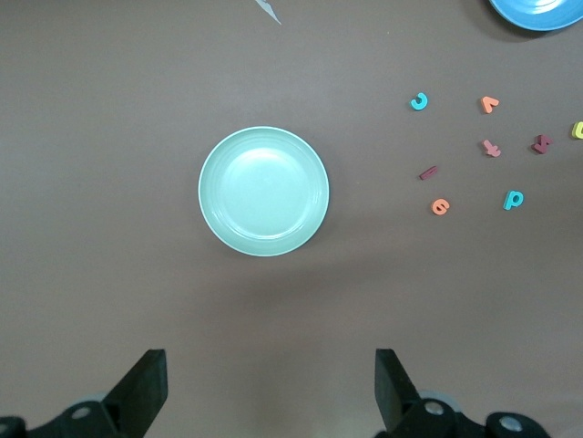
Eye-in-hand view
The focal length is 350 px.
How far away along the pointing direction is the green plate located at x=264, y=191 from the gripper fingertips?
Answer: about 15.6 in
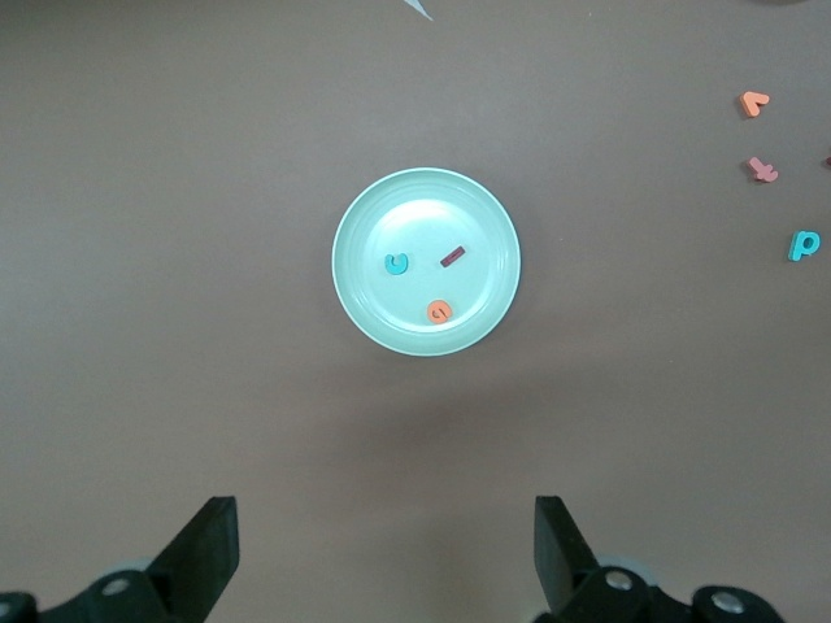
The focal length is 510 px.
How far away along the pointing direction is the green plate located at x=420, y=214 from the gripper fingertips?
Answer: about 15.2 in
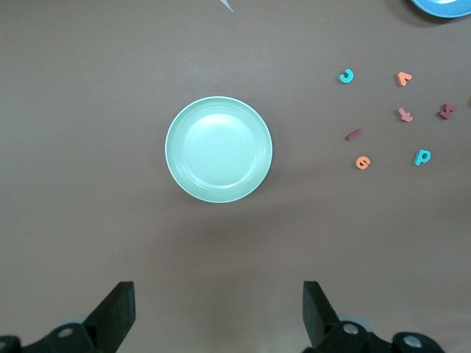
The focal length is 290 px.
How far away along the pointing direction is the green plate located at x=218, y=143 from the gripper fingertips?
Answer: about 15.3 in
